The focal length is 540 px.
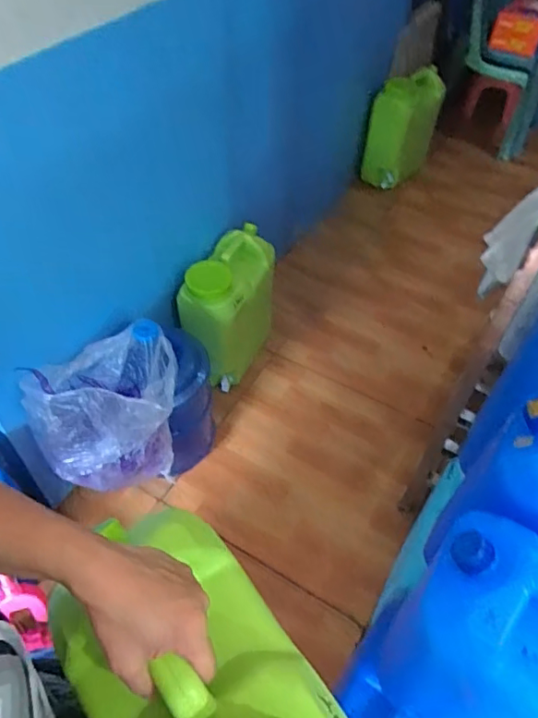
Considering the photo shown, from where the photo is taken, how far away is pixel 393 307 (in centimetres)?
209.1

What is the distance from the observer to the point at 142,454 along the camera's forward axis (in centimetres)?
118.5

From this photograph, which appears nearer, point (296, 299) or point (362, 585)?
point (362, 585)

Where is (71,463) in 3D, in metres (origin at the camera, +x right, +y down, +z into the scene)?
(-0.406, 0.214, 1.106)

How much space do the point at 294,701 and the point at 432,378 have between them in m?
1.541

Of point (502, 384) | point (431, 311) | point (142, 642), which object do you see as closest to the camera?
point (142, 642)

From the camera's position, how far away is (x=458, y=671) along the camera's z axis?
22.96 inches

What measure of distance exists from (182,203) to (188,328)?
34.5cm

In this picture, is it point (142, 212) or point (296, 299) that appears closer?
point (142, 212)

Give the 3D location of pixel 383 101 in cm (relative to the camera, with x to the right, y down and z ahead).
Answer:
(41.5, -93.5, 200.5)

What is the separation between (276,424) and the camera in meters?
1.683

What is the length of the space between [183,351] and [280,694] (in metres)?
1.017

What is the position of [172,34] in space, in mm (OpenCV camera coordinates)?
(-145, -484, 818)

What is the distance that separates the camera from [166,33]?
0.828 metres

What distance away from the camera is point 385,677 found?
32.68 inches

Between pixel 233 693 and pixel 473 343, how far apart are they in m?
1.650

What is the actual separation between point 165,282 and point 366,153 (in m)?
1.108

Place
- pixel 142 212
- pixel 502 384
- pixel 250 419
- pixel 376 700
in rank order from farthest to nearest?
pixel 250 419 > pixel 142 212 > pixel 502 384 > pixel 376 700

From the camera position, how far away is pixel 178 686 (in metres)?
0.370

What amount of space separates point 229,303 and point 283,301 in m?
0.654

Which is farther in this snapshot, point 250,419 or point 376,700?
point 250,419

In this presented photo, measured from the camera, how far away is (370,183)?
243.0cm

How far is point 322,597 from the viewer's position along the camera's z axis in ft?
4.437
